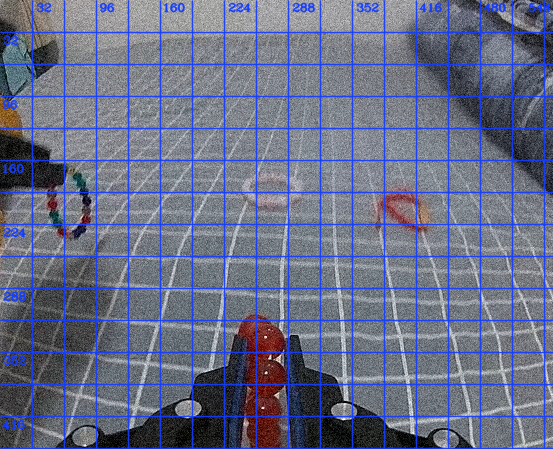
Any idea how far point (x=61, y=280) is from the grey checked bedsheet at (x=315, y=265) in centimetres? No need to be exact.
25 centimeters
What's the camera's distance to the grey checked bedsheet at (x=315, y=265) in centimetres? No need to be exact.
30 centimeters
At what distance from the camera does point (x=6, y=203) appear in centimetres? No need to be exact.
39 centimeters
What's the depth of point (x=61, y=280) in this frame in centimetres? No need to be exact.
28 centimeters
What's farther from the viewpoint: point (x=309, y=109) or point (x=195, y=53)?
Point (x=195, y=53)
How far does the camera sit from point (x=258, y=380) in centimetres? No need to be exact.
11 centimeters
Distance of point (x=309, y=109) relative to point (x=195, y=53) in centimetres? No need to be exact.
55 centimeters
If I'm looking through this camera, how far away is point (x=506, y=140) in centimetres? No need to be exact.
56 centimeters
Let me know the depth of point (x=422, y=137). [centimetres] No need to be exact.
57 centimeters
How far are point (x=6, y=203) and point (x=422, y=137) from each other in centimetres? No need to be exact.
72 centimeters
